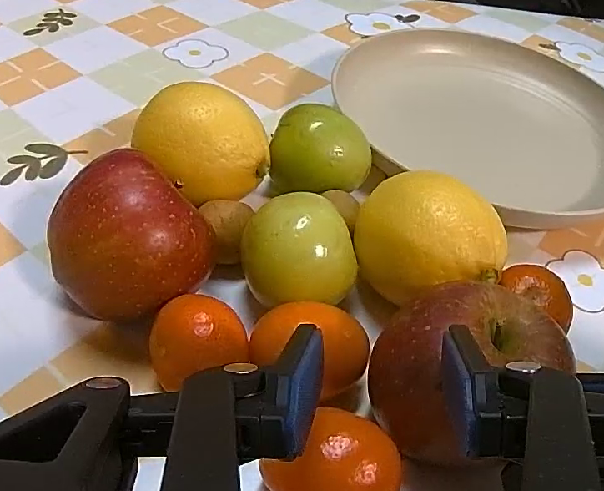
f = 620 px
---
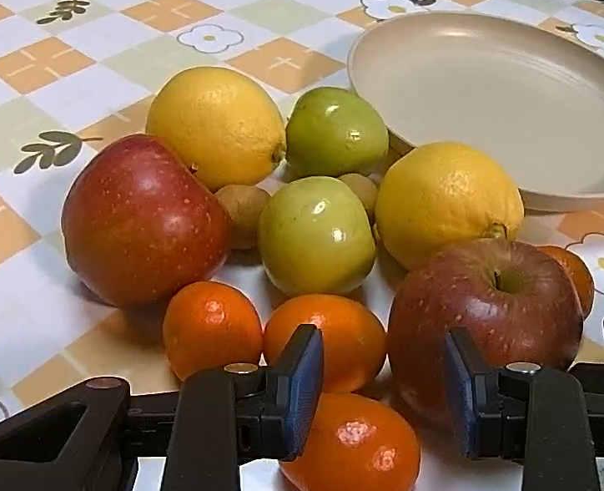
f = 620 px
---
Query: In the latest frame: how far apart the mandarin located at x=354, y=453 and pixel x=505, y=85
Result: Going straight from the mandarin located at x=354, y=453 to pixel x=505, y=85 covers 28.8 centimeters.
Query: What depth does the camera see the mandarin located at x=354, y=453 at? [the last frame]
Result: The mandarin located at x=354, y=453 has a depth from the camera of 17.1 centimeters.
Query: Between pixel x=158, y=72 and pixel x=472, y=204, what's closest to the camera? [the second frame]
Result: Between pixel x=158, y=72 and pixel x=472, y=204, the one closer to the camera is pixel x=472, y=204.
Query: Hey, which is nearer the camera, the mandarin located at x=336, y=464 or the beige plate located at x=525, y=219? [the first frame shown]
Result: Of the mandarin located at x=336, y=464 and the beige plate located at x=525, y=219, the one in front from the camera's view is the mandarin.
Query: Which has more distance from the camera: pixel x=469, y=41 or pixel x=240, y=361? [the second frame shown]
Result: Of pixel x=240, y=361 and pixel x=469, y=41, the one farther from the camera is pixel x=469, y=41.
